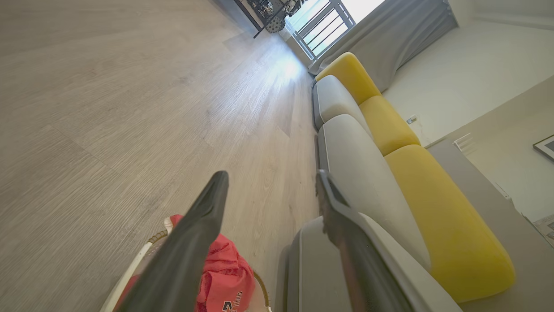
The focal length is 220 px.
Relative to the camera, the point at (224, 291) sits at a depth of 0.40m.
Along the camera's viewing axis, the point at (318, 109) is 2.11m out.
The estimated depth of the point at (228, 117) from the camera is 1.03m.
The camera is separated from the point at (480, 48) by 2.44m.
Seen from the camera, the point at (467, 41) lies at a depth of 2.68m.
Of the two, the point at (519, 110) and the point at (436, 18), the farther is the point at (436, 18).
